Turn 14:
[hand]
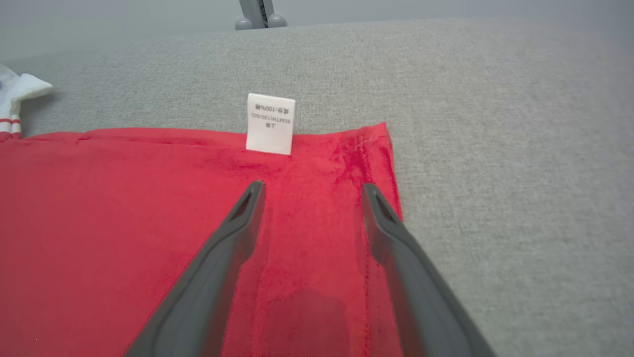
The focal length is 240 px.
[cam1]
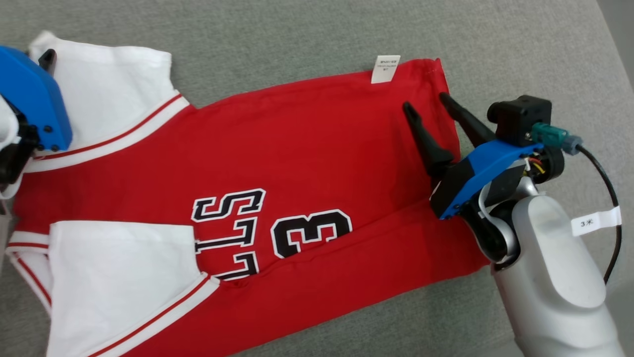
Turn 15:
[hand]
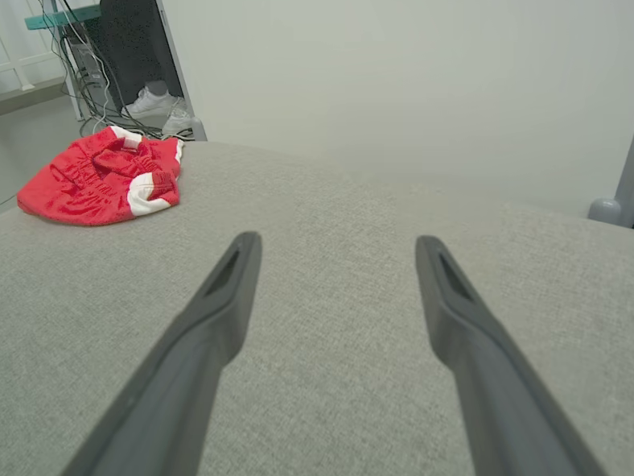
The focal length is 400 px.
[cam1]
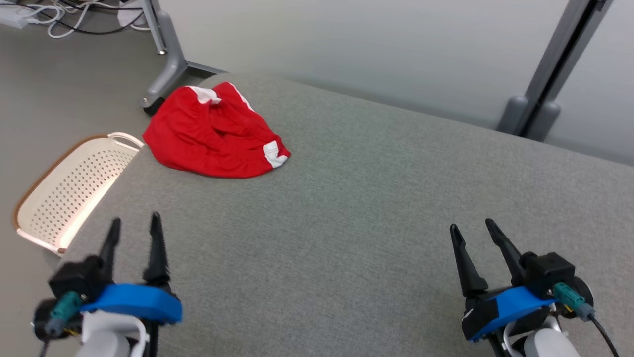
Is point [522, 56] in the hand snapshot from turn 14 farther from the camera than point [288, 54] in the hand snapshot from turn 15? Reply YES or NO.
NO
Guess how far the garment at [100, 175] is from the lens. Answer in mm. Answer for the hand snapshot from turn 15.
roughly 461 mm
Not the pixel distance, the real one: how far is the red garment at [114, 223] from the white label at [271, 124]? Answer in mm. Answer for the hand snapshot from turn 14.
roughly 98 mm
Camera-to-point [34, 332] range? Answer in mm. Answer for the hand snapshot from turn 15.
roughly 279 mm
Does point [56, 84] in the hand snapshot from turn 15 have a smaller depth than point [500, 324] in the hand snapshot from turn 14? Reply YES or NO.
NO
